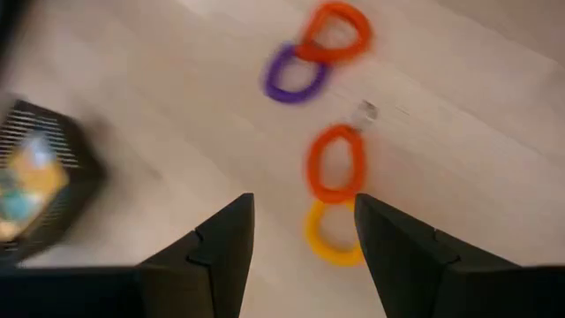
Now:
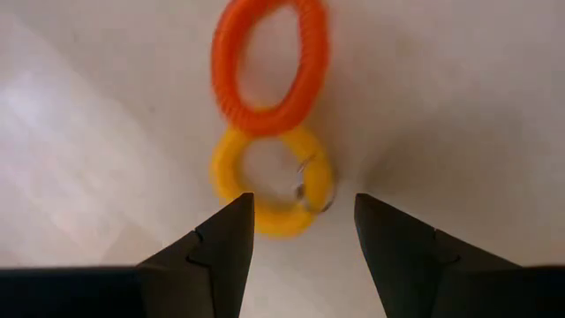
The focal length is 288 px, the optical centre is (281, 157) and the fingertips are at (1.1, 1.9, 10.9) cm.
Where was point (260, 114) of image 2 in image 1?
[332, 193]
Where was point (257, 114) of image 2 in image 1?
[329, 190]
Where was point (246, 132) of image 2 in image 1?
[323, 200]
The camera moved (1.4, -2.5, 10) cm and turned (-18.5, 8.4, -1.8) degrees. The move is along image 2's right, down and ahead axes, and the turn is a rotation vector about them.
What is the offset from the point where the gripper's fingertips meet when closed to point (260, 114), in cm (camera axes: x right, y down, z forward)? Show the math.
In image 1: (332, 193)
Lens distortion: small
With the camera's turn undone = (332, 193) rotated by (18.5, -8.4, 1.8) degrees = (290, 100)
Disparity in x = 290 - 260 = 30 px
Pixels from centre = 290 - 281 = 9 px
Depth = (focal length * move right - pixels from centre * move ahead) / disparity = (288 * 1.4 - 9 * 10) / 30 = (403.2 - 90) / 30 = 313.2 / 30 = 10.4 cm
Right of the camera = (x - centre x) * depth / focal length = (260 - 281) * 10.4 / 288 = -0.8 cm
Down from the camera = (y - centre y) * depth / focal length = (114 - 157) * 10.4 / 288 = -1.6 cm
Offset = (right, down, depth) - fingertips = (-0.8, -1.6, 10.4) - (1.1, 1.9, 10.9) = (-1.9, -3.5, -0.5) cm
Between the fingers? no
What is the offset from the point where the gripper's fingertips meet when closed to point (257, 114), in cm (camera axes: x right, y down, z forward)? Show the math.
In image 1: (329, 190)
Lens distortion: small
With the camera's turn undone = (329, 190) rotated by (18.5, -8.4, 1.8) degrees = (287, 97)
Disparity in x = 287 - 257 = 30 px
Pixels from centre = 287 - 281 = 6 px
Depth = (focal length * move right - pixels from centre * move ahead) / disparity = (288 * 1.4 - 6 * 10) / 30 = (403.2 - 60) / 30 = 343.2 / 30 = 11.4 cm
Right of the camera = (x - centre x) * depth / focal length = (257 - 281) * 11.4 / 288 = -1.0 cm
Down from the camera = (y - centre y) * depth / focal length = (114 - 157) * 11.4 / 288 = -1.7 cm
Offset = (right, down, depth) - fingertips = (-1.0, -1.7, 11.4) - (1.1, 1.9, 10.9) = (-2.1, -3.6, 0.5) cm
Between the fingers? no
